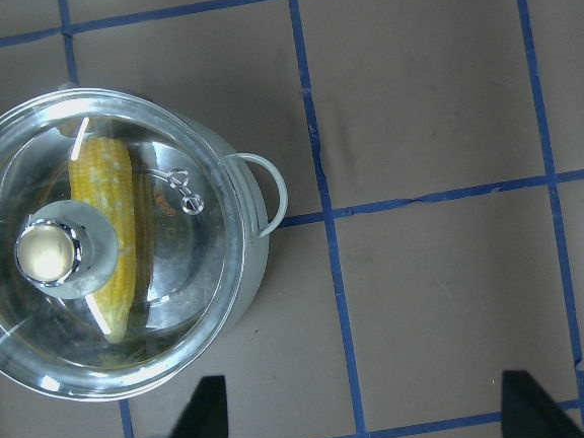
If the arm on the image's left takes whichever of the two is further left, which does it take, the lid at x=147, y=293 or the round knob at x=46, y=252?

the round knob

For someone facing the lens head-on, which arm, right or left, could reach the lid at x=147, y=293 without crossing their body?

right

If you stood in front of the camera looking at it, would the round knob at x=46, y=252 be on your right?

yes

